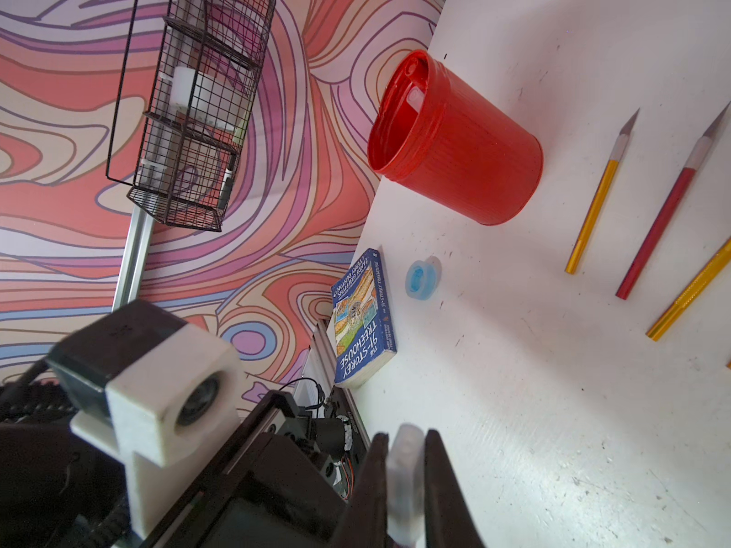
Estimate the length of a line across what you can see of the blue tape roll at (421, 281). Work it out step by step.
True size ≈ 5.2 cm
Edge pixels: (418, 299), (424, 260)
Size in the image = √((424 − 418)² + (299 − 260)²) = 39 px
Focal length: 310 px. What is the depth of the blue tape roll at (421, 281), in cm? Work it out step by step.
Depth = focal length × true size / size in the image = 310 × 5.2 / 39 = 41.3 cm
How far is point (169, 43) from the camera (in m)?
0.465
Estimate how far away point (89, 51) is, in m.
0.451
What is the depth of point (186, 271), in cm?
61.0
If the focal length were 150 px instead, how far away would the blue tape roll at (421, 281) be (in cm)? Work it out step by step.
Depth = focal length × true size / size in the image = 150 × 5.2 / 39 = 20.0 cm
